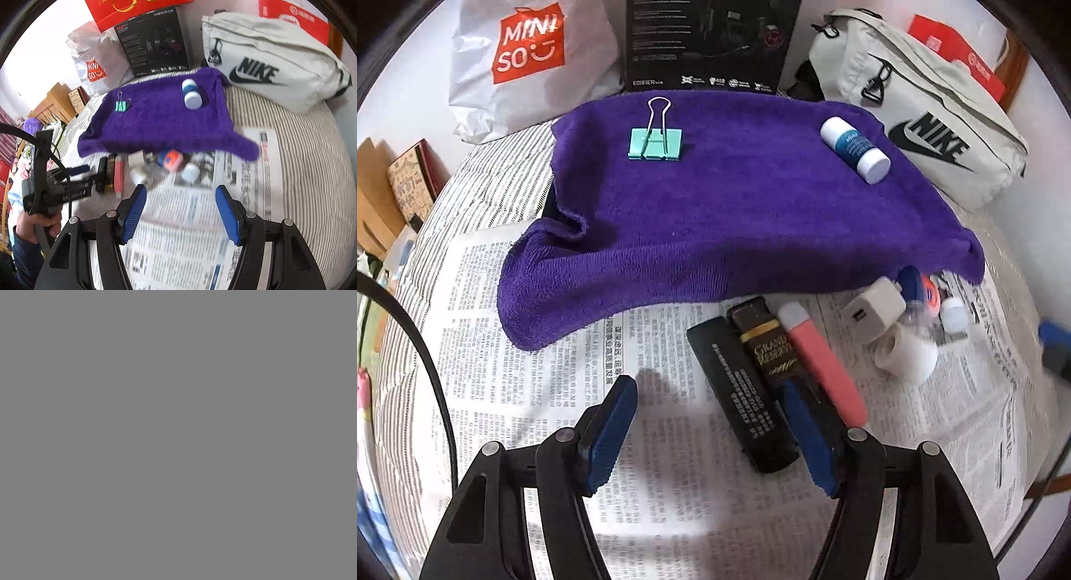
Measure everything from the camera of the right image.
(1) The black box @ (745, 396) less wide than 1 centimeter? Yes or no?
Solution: no
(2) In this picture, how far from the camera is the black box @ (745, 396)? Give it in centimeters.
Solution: 11.6
